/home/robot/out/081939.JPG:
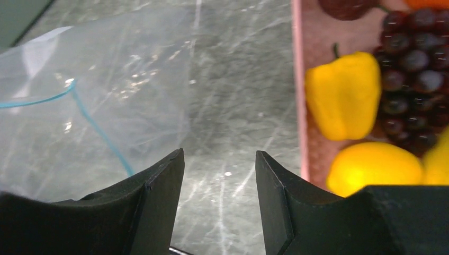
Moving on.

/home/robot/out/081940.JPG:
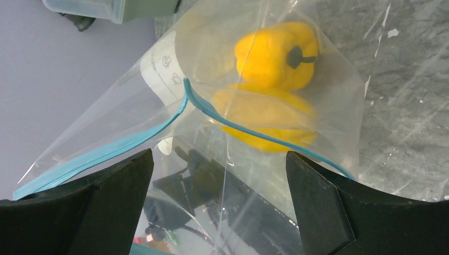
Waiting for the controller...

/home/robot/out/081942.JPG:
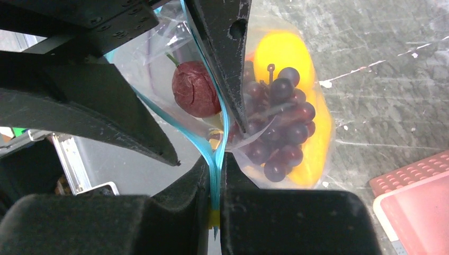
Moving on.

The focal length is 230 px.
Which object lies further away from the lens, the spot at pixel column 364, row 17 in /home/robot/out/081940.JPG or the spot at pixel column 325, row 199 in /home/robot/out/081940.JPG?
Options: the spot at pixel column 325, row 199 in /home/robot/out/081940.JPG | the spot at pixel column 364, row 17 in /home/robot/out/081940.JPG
the spot at pixel column 364, row 17 in /home/robot/out/081940.JPG
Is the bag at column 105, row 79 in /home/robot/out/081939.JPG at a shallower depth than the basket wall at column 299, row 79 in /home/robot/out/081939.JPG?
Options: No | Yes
No
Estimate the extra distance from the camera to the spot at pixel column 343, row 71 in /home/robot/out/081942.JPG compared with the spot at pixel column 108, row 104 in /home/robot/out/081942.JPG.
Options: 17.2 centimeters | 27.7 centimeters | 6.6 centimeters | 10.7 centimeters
27.7 centimeters
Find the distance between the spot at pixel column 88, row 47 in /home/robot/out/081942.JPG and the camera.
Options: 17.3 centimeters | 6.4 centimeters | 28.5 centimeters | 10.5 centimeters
10.5 centimeters
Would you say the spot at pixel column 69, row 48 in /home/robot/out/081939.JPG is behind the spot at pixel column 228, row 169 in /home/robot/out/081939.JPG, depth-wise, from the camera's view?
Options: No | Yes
Yes
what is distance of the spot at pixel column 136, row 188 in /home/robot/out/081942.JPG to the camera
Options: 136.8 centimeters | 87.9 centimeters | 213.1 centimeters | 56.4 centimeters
56.4 centimeters
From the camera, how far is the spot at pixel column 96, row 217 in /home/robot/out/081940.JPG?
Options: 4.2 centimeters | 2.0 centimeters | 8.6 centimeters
8.6 centimeters
